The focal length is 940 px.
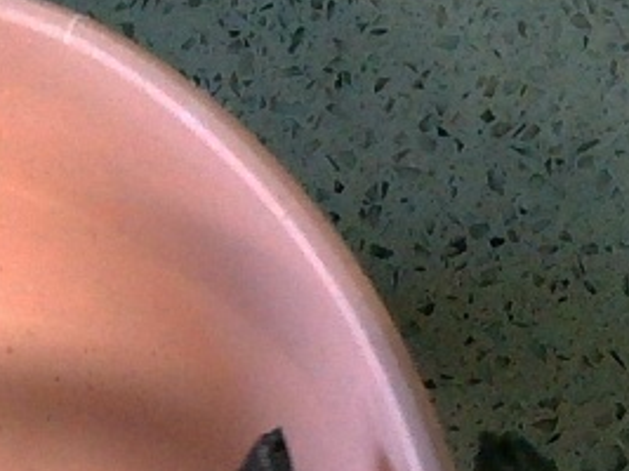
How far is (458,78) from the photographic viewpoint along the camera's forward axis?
0.466 ft

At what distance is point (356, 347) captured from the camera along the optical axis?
86 mm

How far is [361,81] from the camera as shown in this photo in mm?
145

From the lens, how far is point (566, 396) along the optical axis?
0.132 metres

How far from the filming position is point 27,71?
0.318 ft

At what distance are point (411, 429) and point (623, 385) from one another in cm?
5.8

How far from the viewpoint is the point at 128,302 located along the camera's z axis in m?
0.129

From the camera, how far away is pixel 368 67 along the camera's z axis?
14.5 cm

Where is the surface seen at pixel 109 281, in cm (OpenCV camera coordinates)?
(-2.8, 0.6, 12.9)

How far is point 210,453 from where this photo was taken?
0.422 feet

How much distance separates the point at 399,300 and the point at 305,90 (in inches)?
1.41

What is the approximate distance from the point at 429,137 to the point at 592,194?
0.025m

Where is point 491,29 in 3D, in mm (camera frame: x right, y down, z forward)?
(26, -31, 142)

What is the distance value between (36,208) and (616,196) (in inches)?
3.18

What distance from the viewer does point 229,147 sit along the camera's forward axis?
0.282 feet

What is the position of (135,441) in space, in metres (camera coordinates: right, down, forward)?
(-0.025, 0.029, 0.131)
